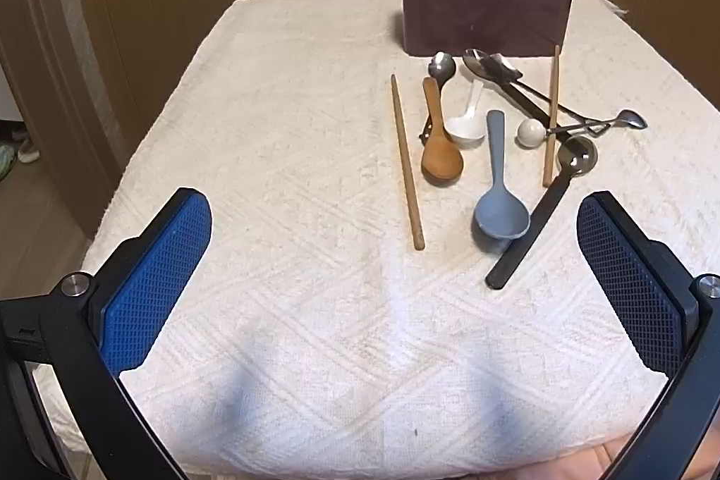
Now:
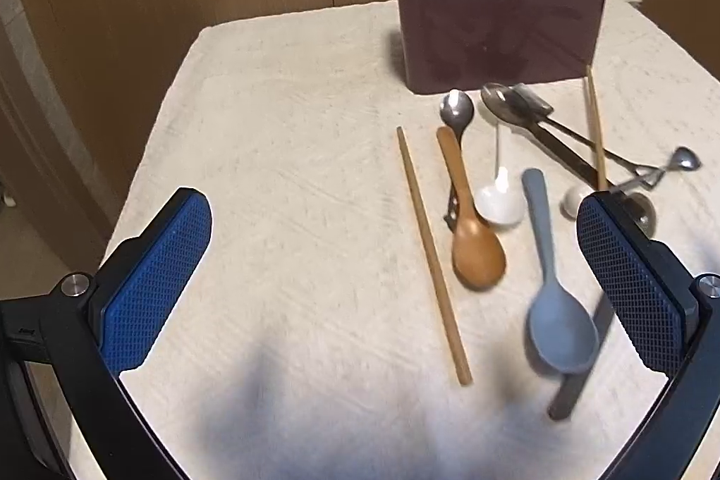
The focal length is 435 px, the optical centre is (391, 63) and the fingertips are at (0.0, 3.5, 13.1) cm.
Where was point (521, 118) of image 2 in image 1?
[493, 77]
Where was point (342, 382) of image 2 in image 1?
[320, 239]
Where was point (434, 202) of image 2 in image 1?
[413, 127]
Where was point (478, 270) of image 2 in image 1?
[441, 171]
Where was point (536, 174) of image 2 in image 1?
[498, 114]
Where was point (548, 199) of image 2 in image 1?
[504, 133]
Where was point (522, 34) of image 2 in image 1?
[506, 22]
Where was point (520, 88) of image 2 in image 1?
[497, 57]
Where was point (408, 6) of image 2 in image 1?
out of view
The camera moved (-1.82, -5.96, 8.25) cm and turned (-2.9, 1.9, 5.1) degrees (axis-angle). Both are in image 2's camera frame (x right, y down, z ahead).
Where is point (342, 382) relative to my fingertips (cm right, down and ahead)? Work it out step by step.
In image 1: (320, 239)
Lens distortion: too large to triangulate
Depth ≈ 17.5 cm
Right of the camera ≈ -2.5 cm
Down from the camera ≈ 16.1 cm
From the fingertips = (right, down, depth) - fingertips = (-2.5, 16.1, 17.5) - (0.0, 3.5, 13.1) = (-2.5, 12.6, 4.4) cm
Is that point where the fingertips would close? no
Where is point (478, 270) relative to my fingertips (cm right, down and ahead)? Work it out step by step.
In image 1: (441, 171)
Lens distortion: too large to triangulate
Depth ≈ 21.9 cm
Right of the camera ≈ 4.8 cm
Down from the camera ≈ 11.5 cm
From the fingertips = (right, down, depth) - fingertips = (4.8, 11.5, 21.9) - (0.0, 3.5, 13.1) = (4.8, 8.0, 8.8) cm
Is that point where the fingertips would close? no
